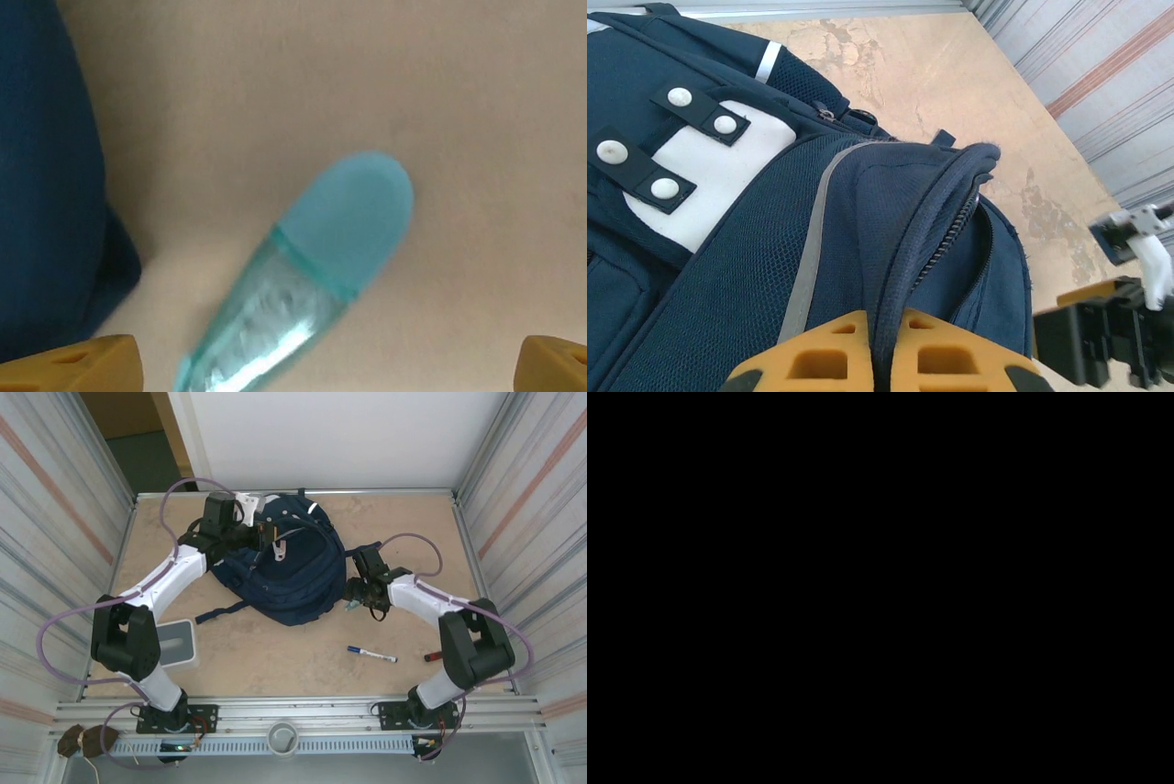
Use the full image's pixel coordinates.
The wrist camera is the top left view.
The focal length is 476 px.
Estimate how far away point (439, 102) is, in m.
0.124
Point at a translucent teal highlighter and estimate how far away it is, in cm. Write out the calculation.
Position in the image: (303, 275)
Edges: (249, 259), (326, 328)
Size in the image = √((326 - 249)² + (328 - 259)²) = 103 px
Actual size ≈ 2.8 cm
Distance from the camera = focal length · actual size / size in the image = 476 · 2.8 / 103 = 12.9 cm
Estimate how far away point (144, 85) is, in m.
0.136
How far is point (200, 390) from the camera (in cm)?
12.3
